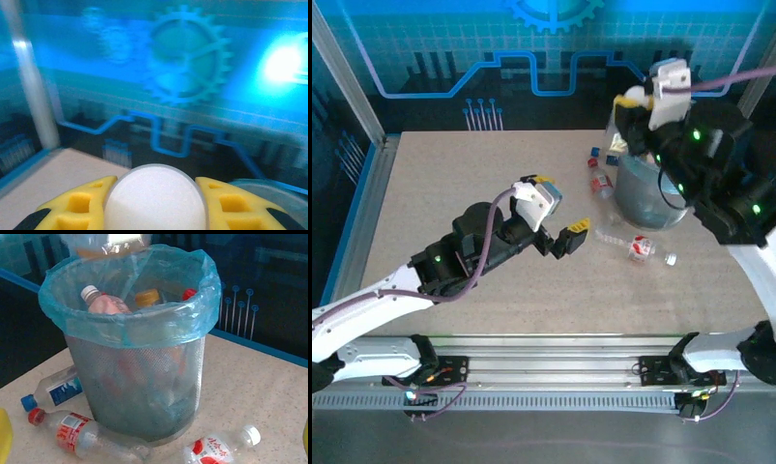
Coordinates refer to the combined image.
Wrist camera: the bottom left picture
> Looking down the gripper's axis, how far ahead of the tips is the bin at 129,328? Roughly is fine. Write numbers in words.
Two hundred thirty-six millimetres
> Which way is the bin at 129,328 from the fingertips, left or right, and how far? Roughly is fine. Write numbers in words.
Thirty-two millimetres left
